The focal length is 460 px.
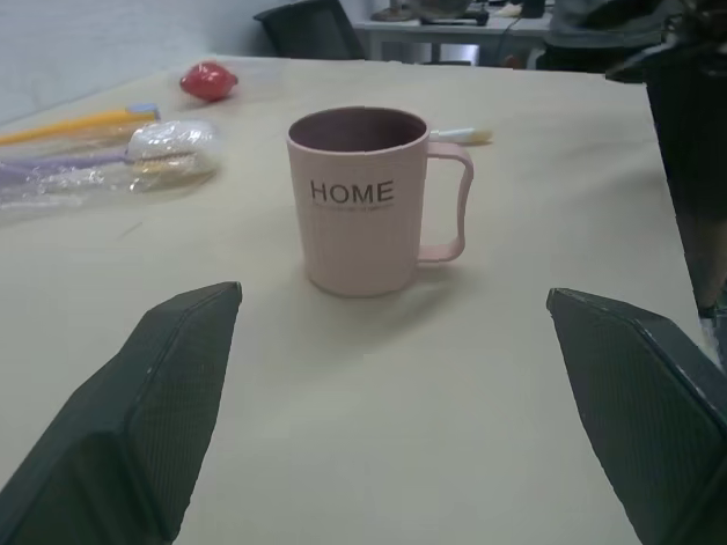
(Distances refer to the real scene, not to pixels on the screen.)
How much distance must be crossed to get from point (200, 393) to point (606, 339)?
0.07m

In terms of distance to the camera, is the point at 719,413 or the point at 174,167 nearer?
the point at 719,413

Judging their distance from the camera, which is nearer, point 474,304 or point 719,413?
point 719,413

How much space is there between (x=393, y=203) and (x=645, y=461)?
0.19 metres

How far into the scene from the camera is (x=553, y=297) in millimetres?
103

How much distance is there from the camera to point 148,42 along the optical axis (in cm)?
75.2

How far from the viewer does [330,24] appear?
102.6 centimetres

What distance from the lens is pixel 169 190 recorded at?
40.5cm

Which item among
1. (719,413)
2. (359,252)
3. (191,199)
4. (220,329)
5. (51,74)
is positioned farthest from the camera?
(51,74)

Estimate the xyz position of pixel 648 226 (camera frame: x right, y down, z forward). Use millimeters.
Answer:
(218, -35, 345)

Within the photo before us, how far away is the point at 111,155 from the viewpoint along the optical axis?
16.91 inches

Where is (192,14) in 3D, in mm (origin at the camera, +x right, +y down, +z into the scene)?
(-304, -460, 805)

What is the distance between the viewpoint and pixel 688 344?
2.69 inches

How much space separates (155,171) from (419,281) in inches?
11.13

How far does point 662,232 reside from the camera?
33.9cm

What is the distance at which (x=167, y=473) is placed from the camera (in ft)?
0.21

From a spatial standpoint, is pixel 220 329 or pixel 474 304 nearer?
pixel 220 329

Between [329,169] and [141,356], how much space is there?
0.17 metres

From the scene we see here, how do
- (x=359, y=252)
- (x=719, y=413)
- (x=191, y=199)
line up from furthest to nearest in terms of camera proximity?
(x=191, y=199) > (x=359, y=252) > (x=719, y=413)

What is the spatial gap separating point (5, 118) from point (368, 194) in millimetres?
613

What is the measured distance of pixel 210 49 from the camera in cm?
84.5

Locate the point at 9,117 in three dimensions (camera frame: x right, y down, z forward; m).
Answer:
(-0.467, -0.205, 0.596)

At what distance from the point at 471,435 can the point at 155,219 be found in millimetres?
296
